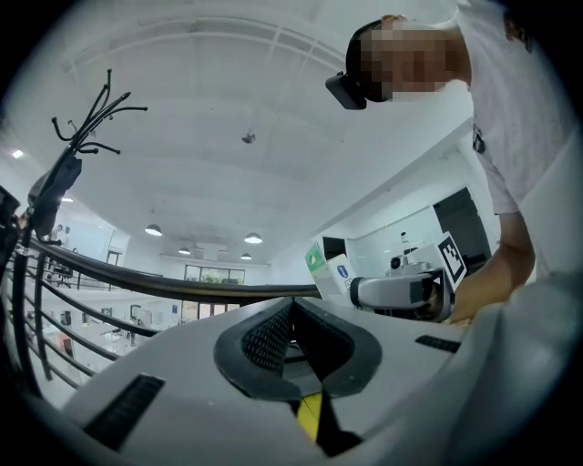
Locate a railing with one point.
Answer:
(137, 278)

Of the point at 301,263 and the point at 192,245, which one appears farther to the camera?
the point at 192,245

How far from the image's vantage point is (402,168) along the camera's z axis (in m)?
1.642

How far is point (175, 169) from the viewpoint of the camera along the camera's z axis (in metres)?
3.172

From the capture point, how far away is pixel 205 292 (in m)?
0.443

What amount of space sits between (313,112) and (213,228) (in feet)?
21.065

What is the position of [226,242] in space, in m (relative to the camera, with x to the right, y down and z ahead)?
(-3.935, 0.518, 7.621)

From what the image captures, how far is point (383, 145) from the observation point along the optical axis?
1.891 m

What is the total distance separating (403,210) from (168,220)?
949.3 cm

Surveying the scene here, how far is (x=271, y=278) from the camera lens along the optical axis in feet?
26.695

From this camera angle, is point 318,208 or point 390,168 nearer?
point 390,168

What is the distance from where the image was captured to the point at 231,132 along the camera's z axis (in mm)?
2552

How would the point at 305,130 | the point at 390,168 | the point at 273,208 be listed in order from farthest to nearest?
the point at 273,208
the point at 305,130
the point at 390,168

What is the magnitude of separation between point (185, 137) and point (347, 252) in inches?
244.97

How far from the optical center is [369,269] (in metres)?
4.605

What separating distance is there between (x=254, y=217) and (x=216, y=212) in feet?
5.460

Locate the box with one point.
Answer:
[329,270]

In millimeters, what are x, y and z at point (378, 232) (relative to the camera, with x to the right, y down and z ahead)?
(2989, -44, 4403)

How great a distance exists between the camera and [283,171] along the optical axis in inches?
151.32

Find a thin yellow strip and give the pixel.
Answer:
(310, 414)
